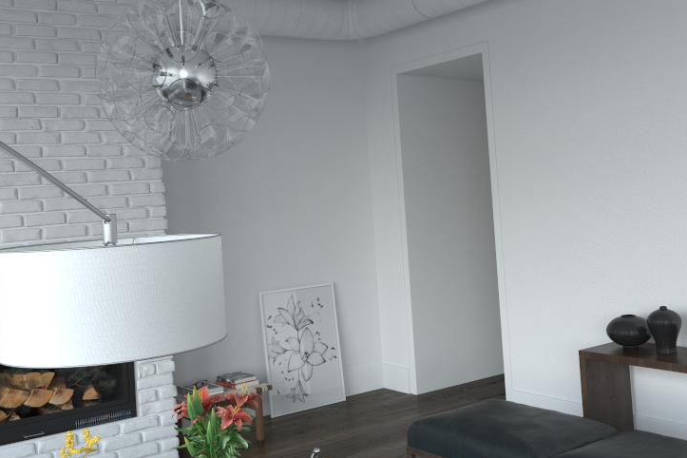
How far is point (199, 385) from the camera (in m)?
5.388
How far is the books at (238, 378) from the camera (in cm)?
557.6
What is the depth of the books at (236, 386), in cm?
556.9
